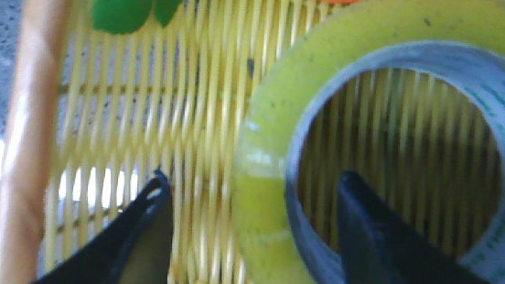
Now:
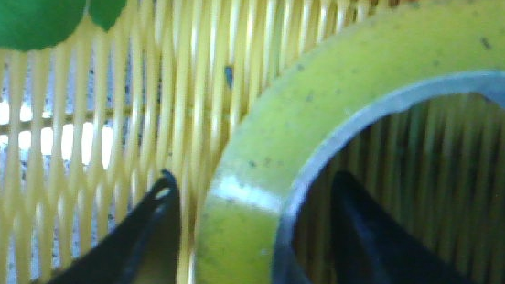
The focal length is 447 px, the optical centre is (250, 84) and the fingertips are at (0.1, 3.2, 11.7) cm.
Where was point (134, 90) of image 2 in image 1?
[180, 75]
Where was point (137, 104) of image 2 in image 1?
[182, 86]
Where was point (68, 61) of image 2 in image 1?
[137, 47]
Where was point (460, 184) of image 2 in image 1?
[430, 154]
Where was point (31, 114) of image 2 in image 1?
[113, 82]
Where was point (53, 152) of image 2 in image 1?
[125, 112]
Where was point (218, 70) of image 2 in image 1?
[242, 62]
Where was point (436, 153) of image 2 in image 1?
[411, 130]
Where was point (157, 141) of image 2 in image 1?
[195, 116]
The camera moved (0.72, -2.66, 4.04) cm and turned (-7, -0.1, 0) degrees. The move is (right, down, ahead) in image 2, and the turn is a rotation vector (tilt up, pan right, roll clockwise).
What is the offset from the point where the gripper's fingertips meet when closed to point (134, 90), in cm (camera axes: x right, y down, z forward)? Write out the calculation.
In image 1: (180, 75)
Lens distortion: small
With the camera's turn undone = (180, 75) rotated by (7, 0.1, 0) degrees = (180, 20)
Shift in y = 20 − 90 = -70 px
Pixels from centre = 20 − 84 = -64 px
Depth = (focal length × move down − pixels from centre × move ahead) / shift = (447 × (-2.66) − (-64) × 4.04) / (-70) = (-1189.02 − (-258.56)) / (-70) = -930.46 / (-70) = 13.3 cm
Right of the camera = (x − centre x) × depth / focal length = (134 − 250) × 13.3 / 447 = -3.5 cm
Down from the camera = (y − centre y) × depth / focal length = (90 − 84) × 13.3 / 447 = 0.2 cm
Offset = (right, down, depth) − fingertips = (-3.5, 0.2, 13.3) − (0.1, 3.2, 11.7) = (-3.6, -3.0, 1.6) cm
Between the fingers? no
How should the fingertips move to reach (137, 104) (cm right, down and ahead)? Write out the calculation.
In image 1: (182, 86)
Lens distortion: small
With the camera's turn undone = (182, 86) rotated by (7, 0.1, 0) degrees = (182, 31)
Shift in y = 31 − 104 = -73 px
Pixels from centre = 31 − 84 = -53 px
Depth = (focal length × move down − pixels from centre × move ahead) / shift = (447 × (-2.66) − (-53) × 4.04) / (-73) = (-1189.02 − (-214.12)) / (-73) = -974.9 / (-73) = 13.4 cm
Right of the camera = (x − centre x) × depth / focal length = (137 − 250) × 13.4 / 447 = -3.4 cm
Down from the camera = (y − centre y) × depth / focal length = (104 − 84) × 13.4 / 447 = 0.6 cm
Offset = (right, down, depth) − fingertips = (-3.4, 0.6, 13.4) − (0.1, 3.2, 11.7) = (-3.5, -2.6, 1.7) cm
Between the fingers? no
